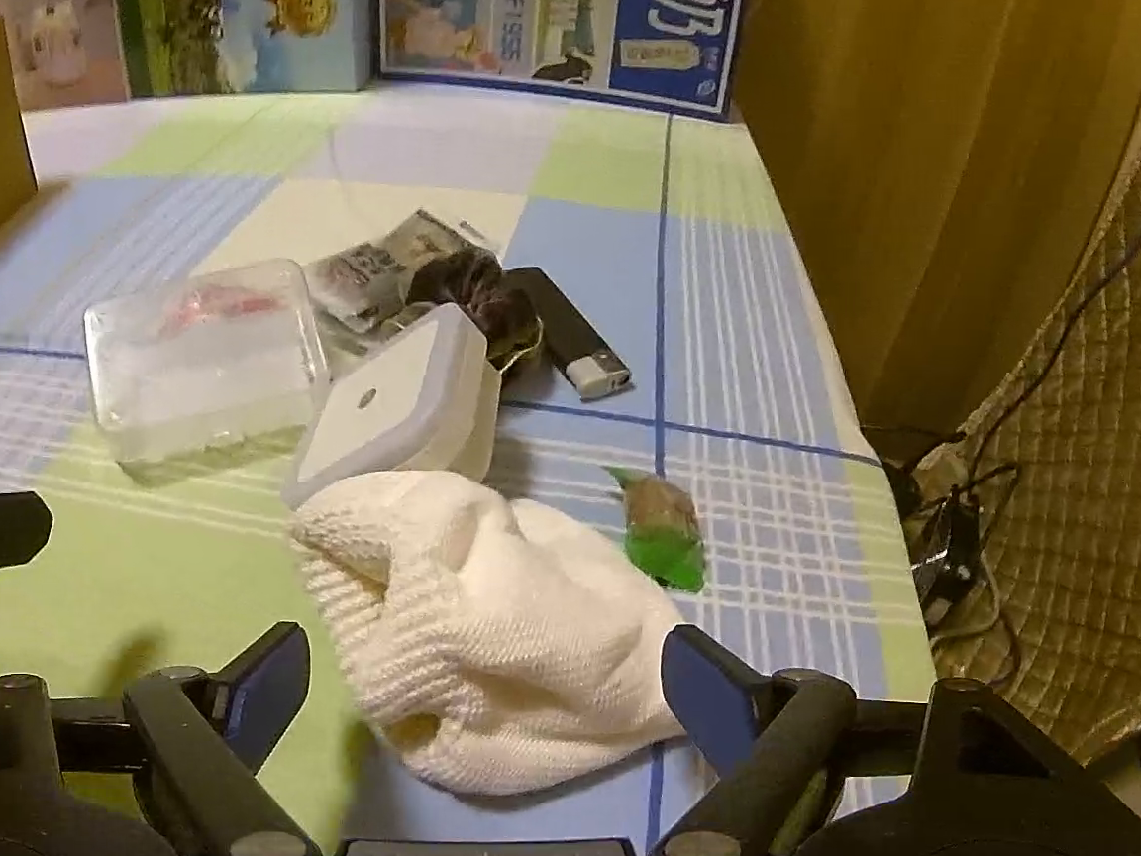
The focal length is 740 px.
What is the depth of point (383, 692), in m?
0.16
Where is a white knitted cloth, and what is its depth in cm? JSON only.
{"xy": [494, 634], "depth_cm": 15.7}
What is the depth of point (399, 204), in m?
0.39
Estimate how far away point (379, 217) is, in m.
0.38
